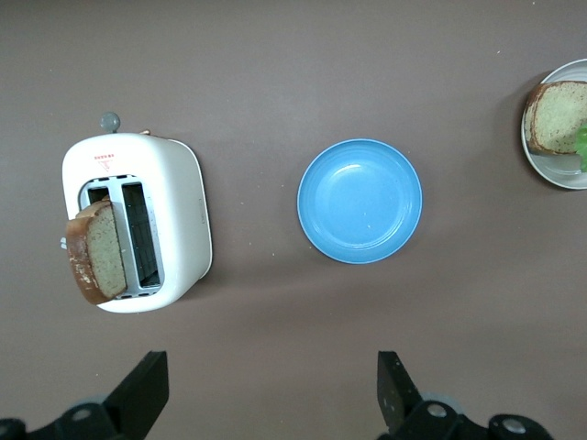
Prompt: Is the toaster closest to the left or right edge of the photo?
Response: Left

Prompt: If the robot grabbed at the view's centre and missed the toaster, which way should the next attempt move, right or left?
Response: Left

